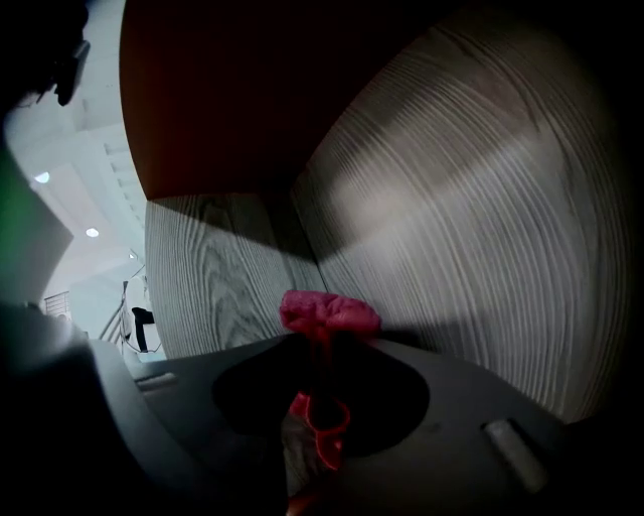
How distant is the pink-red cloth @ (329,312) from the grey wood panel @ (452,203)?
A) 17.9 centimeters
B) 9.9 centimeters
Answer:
B)
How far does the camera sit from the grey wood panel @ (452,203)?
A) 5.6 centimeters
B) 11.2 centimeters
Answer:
A)
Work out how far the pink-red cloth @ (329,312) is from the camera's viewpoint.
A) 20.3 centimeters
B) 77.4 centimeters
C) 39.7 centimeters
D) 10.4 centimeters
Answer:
D)
